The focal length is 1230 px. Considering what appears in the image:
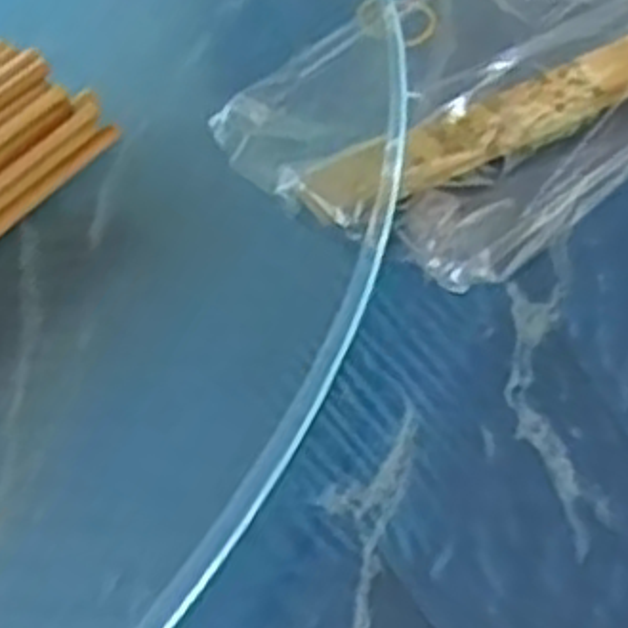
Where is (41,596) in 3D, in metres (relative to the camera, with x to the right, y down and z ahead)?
(-0.094, 0.097, 0.454)

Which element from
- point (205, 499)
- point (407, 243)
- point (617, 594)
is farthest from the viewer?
point (407, 243)

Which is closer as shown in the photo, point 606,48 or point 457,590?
point 457,590

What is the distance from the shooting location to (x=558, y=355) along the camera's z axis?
494mm

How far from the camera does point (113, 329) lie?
20.81 inches

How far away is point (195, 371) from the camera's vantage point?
51.2cm

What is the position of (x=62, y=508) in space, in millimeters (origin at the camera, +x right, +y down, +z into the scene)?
(-92, 71, 475)

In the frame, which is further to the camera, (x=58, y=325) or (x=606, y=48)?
(x=606, y=48)

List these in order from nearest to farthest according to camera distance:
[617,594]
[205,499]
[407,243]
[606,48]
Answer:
1. [617,594]
2. [205,499]
3. [407,243]
4. [606,48]

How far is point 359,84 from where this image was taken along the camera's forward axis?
58.5 cm

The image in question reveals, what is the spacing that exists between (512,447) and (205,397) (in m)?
0.124

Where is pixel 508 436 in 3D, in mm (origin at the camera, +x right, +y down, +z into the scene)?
(74, 46, 468)

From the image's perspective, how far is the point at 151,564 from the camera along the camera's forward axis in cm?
45.5

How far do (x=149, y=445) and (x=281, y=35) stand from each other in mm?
247

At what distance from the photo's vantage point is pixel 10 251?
55.6 centimetres

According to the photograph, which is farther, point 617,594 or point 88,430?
point 88,430

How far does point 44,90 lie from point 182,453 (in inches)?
6.69

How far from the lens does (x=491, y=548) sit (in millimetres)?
439

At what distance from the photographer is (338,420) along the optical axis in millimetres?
482

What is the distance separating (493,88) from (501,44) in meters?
0.030

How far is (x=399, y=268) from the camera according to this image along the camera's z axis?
523mm

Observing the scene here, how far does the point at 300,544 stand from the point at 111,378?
11.6 cm

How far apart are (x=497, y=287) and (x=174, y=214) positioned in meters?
0.150
